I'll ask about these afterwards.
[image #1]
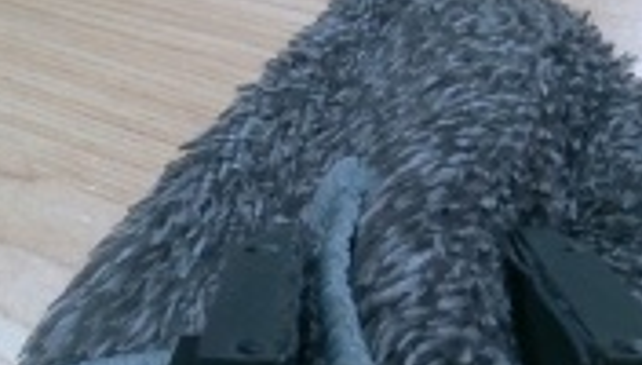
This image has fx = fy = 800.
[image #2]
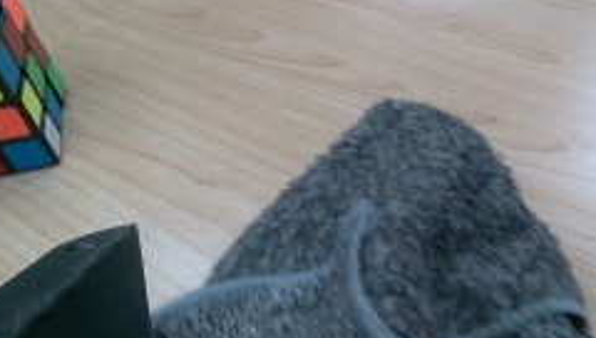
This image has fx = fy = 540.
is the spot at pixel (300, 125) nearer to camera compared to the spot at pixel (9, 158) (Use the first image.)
yes
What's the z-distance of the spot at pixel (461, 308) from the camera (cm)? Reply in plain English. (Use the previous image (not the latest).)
8.5 centimetres, roughly.
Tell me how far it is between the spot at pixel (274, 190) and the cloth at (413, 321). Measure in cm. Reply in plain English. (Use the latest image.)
~9.9 centimetres
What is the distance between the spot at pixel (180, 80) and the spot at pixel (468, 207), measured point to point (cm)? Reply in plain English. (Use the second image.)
I'd say 17.1 centimetres.
